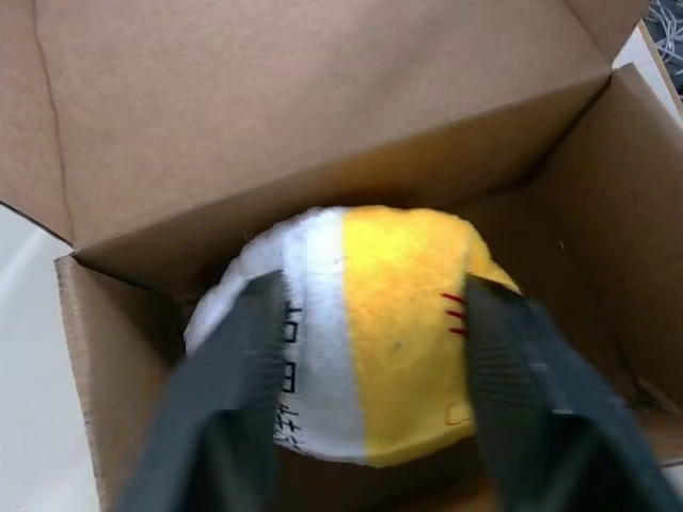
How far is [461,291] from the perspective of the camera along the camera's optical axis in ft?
0.309

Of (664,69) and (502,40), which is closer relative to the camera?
(502,40)

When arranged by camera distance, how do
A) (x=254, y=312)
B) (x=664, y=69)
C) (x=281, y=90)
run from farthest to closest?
1. (x=664, y=69)
2. (x=281, y=90)
3. (x=254, y=312)

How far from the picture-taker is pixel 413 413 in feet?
0.306

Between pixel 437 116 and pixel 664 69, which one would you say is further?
pixel 664 69

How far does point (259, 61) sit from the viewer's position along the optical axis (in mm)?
111

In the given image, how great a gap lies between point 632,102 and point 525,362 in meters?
0.075

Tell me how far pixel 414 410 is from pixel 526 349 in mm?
34

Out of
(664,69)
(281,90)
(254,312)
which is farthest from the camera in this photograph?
(664,69)

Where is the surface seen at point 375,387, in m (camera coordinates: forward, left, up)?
(0.090, -0.007, -0.028)

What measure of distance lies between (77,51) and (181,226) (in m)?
0.066

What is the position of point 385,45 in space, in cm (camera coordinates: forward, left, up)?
(10.9, -1.2, 5.5)

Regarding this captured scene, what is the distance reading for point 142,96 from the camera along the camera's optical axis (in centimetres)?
11.1

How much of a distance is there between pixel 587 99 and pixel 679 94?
10.4cm

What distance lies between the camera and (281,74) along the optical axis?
0.359ft

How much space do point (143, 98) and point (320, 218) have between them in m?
0.059

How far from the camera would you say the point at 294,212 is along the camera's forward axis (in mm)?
114

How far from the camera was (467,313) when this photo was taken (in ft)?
0.296

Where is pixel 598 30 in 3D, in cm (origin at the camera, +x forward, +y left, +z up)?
(10.2, -6.3, 5.6)

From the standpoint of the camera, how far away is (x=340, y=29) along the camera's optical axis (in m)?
0.112

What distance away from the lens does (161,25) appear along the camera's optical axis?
0.391ft

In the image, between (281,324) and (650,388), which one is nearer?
(281,324)

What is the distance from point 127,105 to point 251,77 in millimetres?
34
